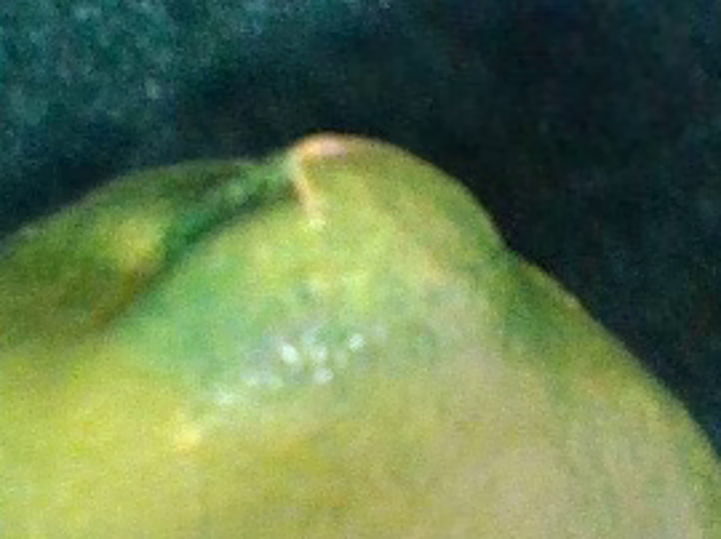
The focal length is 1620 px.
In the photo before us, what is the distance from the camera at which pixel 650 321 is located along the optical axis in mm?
130

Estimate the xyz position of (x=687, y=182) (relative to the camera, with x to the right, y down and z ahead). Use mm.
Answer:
(24, -6, 124)

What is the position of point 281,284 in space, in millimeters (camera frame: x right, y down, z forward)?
(-4, 1, 82)

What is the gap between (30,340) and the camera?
84mm

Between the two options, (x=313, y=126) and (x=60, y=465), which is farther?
(x=313, y=126)

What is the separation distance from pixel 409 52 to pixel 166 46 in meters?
0.017

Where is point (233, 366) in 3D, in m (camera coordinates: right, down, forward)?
(-0.006, 0.005, 0.080)

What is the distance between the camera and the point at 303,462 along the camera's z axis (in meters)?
0.079

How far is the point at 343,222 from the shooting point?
3.31 inches

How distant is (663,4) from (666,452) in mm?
38

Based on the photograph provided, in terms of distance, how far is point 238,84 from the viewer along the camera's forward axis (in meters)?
0.116

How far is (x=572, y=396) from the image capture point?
0.088 meters

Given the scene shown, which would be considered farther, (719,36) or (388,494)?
(719,36)

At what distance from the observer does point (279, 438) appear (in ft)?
0.258

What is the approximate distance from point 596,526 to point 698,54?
47mm

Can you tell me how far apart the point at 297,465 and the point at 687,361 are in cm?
6.1

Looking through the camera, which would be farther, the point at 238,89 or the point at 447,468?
the point at 238,89

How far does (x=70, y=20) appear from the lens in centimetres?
11.2

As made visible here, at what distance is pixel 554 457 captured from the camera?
0.085 metres
